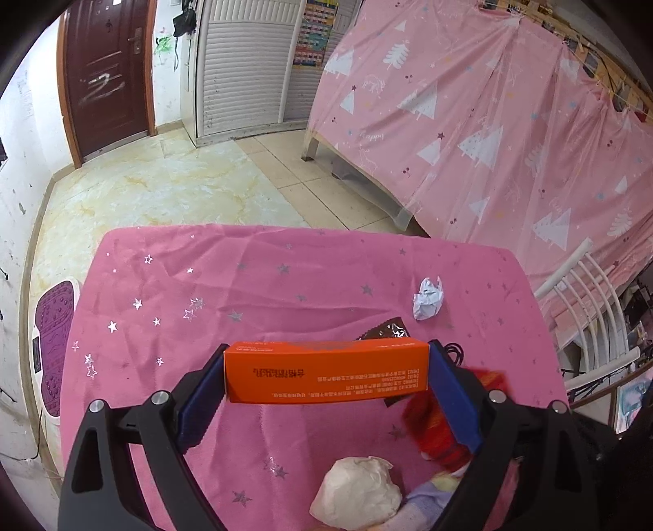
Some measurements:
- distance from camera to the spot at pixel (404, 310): 0.23 metres
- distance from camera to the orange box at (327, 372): 0.10 metres
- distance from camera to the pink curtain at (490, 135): 0.82 metres
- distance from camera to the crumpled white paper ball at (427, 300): 0.21 metres
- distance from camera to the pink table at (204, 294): 0.19 metres
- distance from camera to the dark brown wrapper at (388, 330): 0.20 metres
